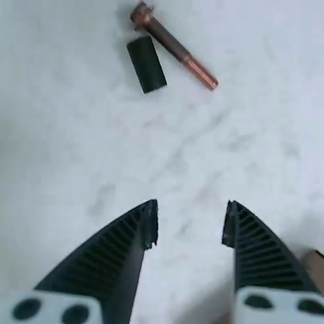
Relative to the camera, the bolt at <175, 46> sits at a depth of 21.0 cm.
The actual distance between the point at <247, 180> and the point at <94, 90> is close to 13.5 cm.
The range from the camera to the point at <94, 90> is 22.0 cm.
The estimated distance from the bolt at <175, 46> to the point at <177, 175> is 9.3 cm.
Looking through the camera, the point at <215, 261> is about 24.7 cm away.
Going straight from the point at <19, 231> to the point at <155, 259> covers 10.4 cm.
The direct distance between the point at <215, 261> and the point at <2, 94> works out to 20.2 cm.
